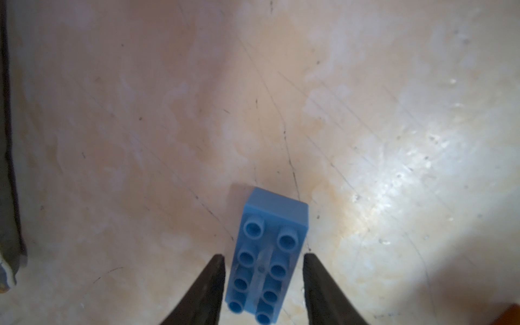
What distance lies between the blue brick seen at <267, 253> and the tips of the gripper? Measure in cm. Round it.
Estimated at 1 centimeter.
